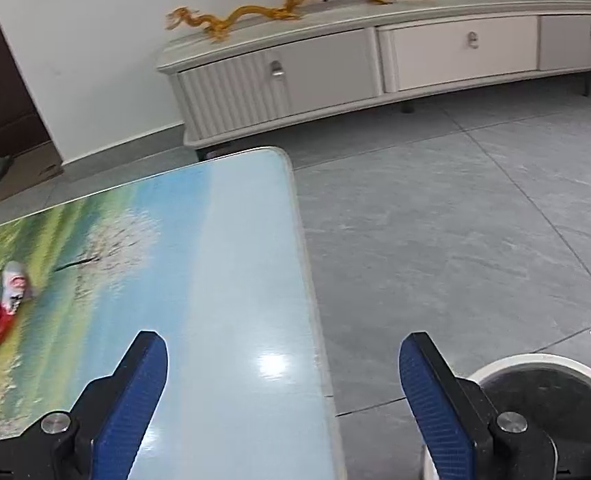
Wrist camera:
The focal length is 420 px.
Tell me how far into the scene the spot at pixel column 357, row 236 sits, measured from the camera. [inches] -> 40.3 inches
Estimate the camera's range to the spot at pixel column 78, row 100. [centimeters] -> 138.5 centimeters
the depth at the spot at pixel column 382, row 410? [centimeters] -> 68.6 centimeters
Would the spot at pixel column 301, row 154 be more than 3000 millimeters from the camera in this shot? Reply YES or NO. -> NO
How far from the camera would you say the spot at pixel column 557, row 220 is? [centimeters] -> 92.1 centimeters
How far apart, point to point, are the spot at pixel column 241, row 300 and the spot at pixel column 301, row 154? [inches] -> 42.6 inches
